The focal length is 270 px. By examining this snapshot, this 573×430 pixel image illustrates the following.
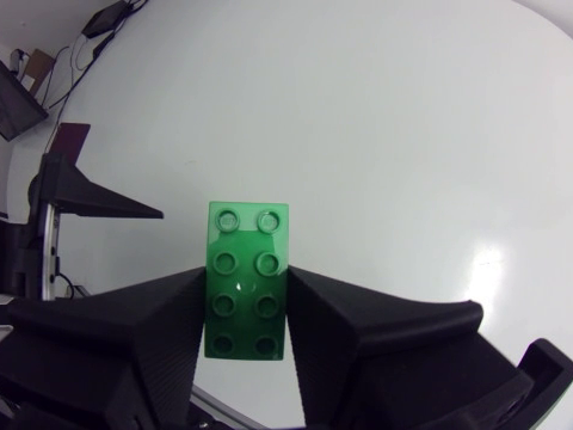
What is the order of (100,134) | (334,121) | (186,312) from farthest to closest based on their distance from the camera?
(100,134), (334,121), (186,312)

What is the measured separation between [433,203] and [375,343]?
0.298 m

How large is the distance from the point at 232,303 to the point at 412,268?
0.253 meters

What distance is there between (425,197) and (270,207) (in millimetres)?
259

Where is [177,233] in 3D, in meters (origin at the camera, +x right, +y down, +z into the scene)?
(-0.164, 0.029, 0.387)

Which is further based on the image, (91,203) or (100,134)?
(100,134)

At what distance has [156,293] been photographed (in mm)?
63

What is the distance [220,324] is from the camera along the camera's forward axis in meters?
0.098

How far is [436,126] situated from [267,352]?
33.6 centimetres

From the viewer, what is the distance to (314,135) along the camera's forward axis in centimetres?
35.2

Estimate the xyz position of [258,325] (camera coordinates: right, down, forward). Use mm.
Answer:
(-10, 44, 101)

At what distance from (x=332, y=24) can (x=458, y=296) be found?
0.450 metres

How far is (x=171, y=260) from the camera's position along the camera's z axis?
38.1cm

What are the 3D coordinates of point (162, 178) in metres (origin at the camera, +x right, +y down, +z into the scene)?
(-0.205, -0.060, 0.417)

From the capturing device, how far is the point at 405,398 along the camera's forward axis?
0.035 metres

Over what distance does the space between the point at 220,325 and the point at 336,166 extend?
273 millimetres

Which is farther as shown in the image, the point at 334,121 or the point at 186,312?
the point at 334,121

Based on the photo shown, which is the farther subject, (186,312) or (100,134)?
(100,134)

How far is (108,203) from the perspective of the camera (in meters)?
0.141

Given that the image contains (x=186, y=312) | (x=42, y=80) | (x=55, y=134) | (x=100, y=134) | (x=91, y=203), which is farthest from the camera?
(x=42, y=80)

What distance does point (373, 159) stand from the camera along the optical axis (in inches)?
12.74

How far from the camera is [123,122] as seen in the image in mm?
488

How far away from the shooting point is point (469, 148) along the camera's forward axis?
287mm
